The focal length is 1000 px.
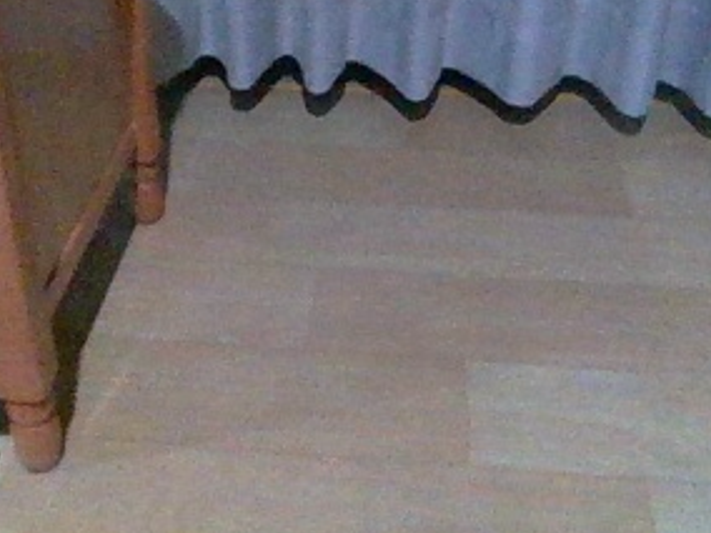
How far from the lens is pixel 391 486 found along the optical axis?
789 millimetres

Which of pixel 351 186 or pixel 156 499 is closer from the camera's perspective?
pixel 156 499

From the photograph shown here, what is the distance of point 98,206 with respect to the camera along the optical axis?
84.9 cm

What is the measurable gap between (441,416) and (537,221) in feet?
1.052

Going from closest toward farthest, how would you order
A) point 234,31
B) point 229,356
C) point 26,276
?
point 26,276 → point 229,356 → point 234,31

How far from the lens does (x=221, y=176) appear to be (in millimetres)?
1156

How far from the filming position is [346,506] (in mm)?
771

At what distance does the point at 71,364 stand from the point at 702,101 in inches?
31.49

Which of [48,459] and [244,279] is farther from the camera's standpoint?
[244,279]

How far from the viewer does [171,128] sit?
48.88 inches

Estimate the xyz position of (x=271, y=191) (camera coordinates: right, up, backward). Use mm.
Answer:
(-96, 86, -1128)

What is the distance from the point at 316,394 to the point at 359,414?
43 millimetres

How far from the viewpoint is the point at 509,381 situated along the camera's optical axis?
2.910 ft

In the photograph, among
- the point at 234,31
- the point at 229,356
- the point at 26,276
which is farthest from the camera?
the point at 234,31

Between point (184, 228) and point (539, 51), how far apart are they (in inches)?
17.94

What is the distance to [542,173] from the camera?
3.831ft

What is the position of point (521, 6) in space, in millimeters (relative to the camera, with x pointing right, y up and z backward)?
(188, 295, -1115)

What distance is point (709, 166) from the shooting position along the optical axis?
118.9cm

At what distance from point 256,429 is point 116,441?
0.114m

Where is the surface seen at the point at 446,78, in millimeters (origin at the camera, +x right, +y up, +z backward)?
(127, 262, -1380)

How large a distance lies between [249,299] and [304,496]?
0.250 m

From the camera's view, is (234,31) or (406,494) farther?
(234,31)

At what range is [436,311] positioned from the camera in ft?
3.164
